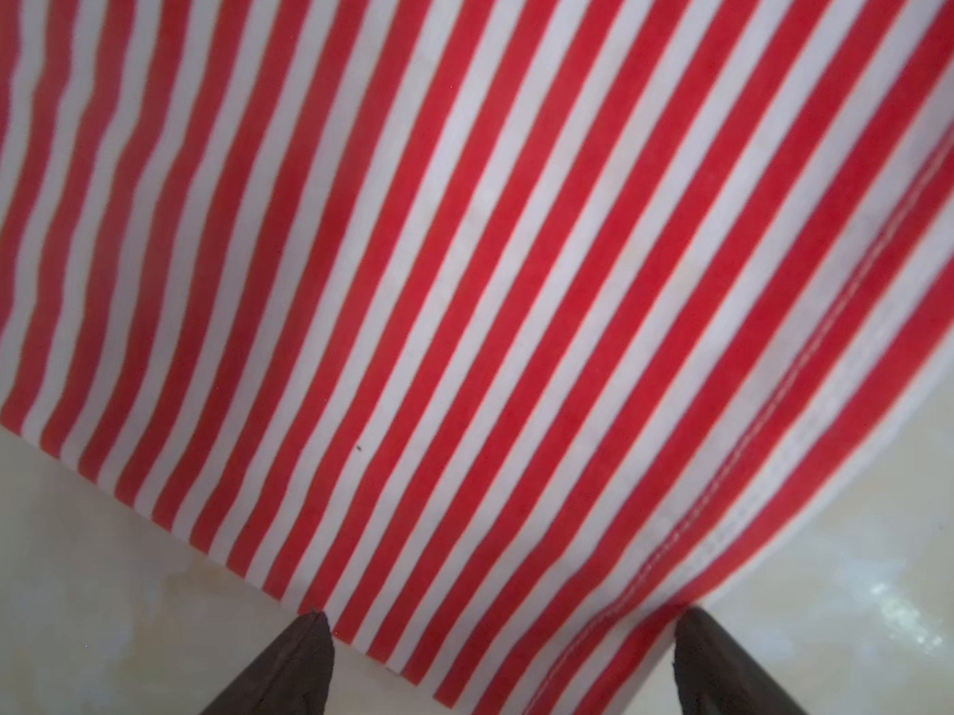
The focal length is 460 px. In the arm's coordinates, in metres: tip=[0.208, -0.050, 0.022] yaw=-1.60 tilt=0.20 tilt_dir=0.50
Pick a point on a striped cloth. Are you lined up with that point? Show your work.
Striped cloth: pixel (470, 296)
Where the gripper would land: (500, 600)
Offset right in the picture: about -0.006 m
Offset up in the picture: about 0.067 m
Picture right, in the arm's axes = (cos(yaw), sin(yaw)) = (cos(-1.60), sin(-1.60)) = (-0.029, -1.000)
Picture up, in the arm's axes = (-sin(yaw), cos(yaw)) = (1.000, -0.029)
Move = offset right * picture right + offset up * picture up = -0.006 * (-0.029, -1.000) + 0.067 * (1.000, -0.029) = (0.067, 0.004) m
New position = tip + move = (0.208, -0.050) + (0.067, 0.004) = (0.275, -0.046) m
Length of the move = sqrt(0.067^2 + 0.004^2) = 0.067 m
Lined up (within 0.02 m)? 0.067 >= 0.02, so no
